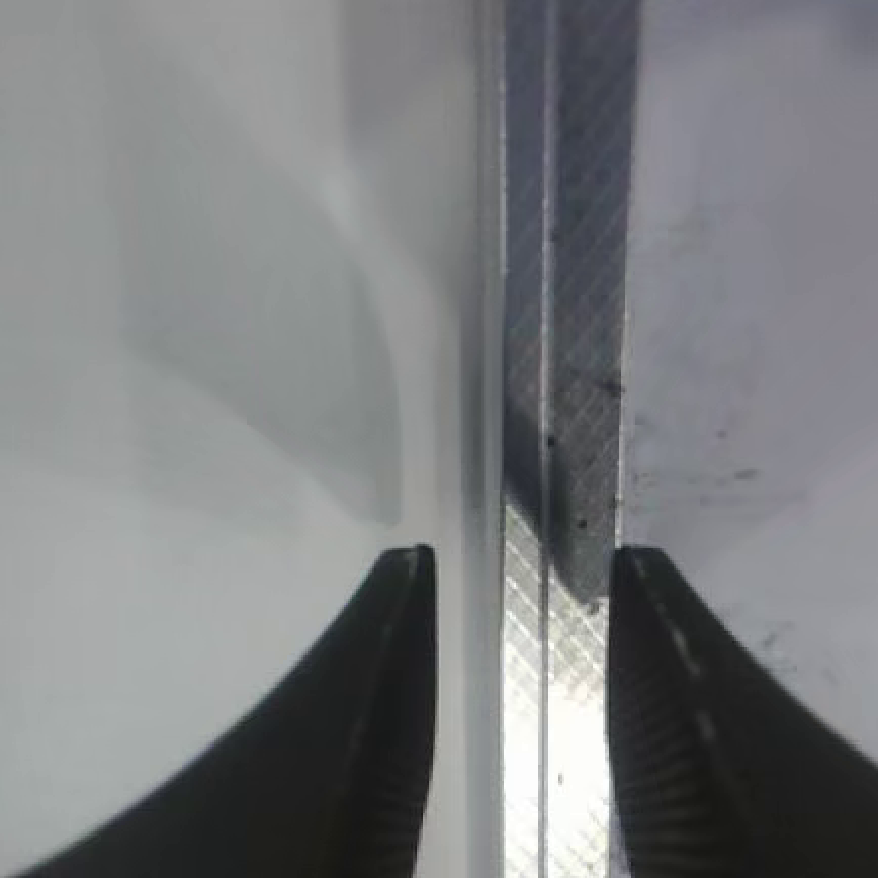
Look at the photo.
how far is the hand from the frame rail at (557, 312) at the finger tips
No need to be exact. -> I'd put it at 0.04m.
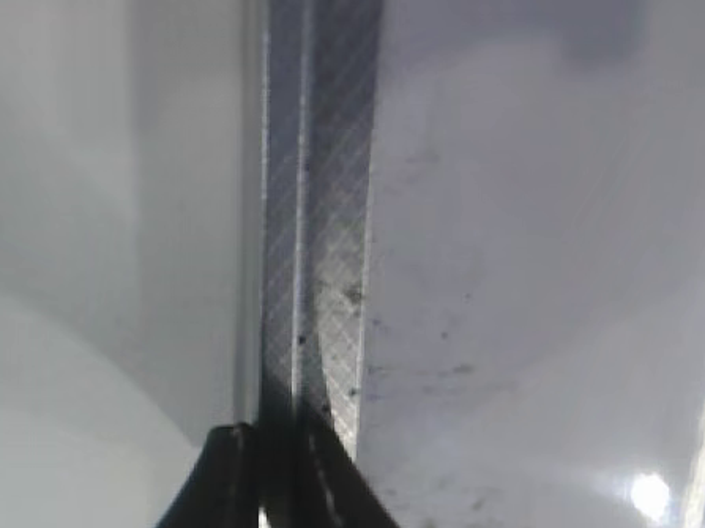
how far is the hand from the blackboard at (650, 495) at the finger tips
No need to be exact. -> I'd put it at 0.07m.
